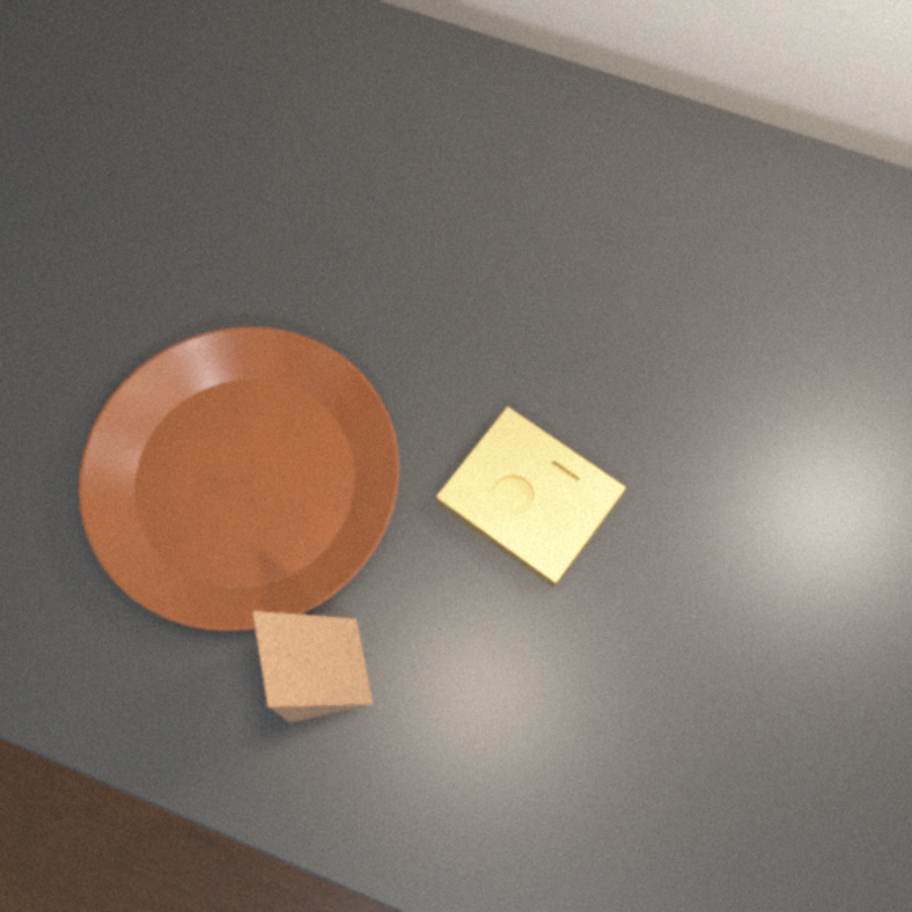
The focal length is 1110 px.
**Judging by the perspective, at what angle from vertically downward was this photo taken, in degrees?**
20

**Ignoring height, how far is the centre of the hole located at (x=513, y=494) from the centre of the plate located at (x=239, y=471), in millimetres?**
223

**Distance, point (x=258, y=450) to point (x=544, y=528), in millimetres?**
249

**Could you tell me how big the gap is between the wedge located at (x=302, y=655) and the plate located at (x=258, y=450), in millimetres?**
4

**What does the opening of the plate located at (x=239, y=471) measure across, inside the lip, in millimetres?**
255

